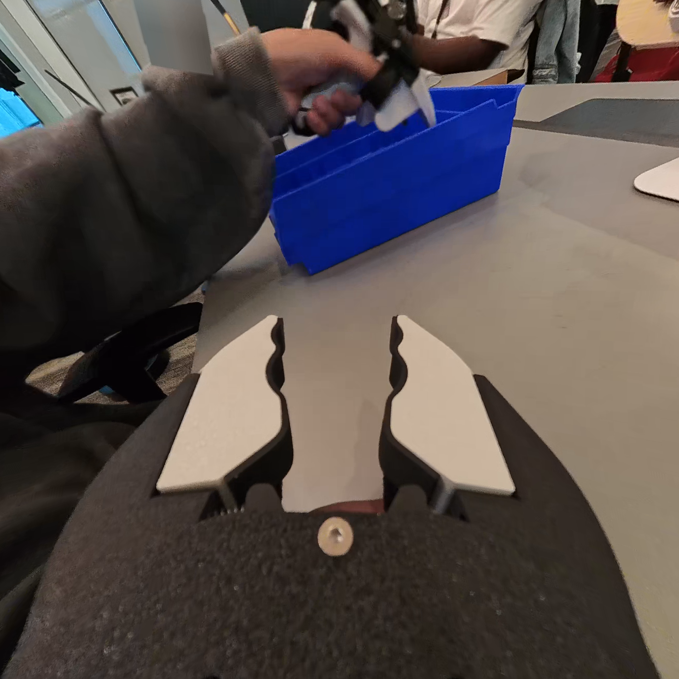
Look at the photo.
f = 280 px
Query: The grey table located at (514, 330) is how far from the camera?
1. 8.5in 2. 12.0in
Result: 1
Query: Depth to the grey sleeve located at (128, 183), please.
1. 10.8in 2. 6.8in 3. 4.3in 4. 17.1in
Result: 1
Query: From the camera, how far is the point at (105, 433)?
1. 6.4in 2. 58.4in 3. 27.9in 4. 13.4in
Result: 4
